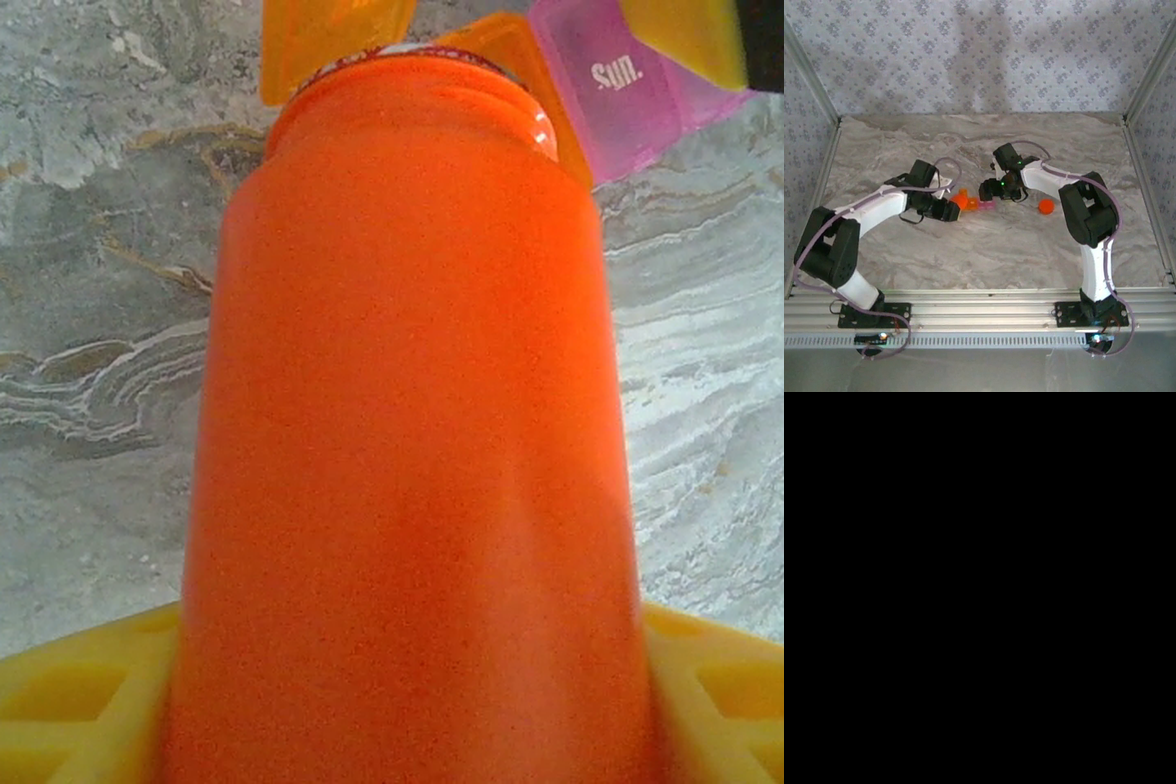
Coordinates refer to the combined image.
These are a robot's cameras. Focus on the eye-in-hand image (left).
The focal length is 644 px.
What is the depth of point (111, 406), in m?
0.122
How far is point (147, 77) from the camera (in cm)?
12.1
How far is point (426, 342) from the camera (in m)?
0.060
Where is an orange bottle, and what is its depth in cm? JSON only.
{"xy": [402, 411], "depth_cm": 5.8}
